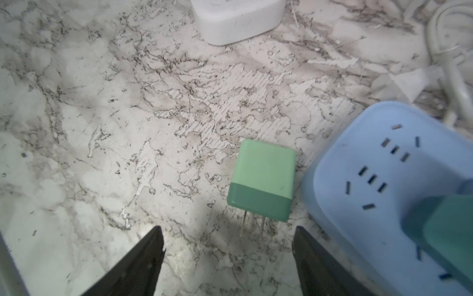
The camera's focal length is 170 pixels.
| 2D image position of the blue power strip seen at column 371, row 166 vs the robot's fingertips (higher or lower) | higher |
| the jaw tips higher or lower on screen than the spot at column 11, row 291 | higher |
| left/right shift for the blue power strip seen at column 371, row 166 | right 88 mm |
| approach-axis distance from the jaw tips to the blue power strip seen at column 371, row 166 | 25 mm |
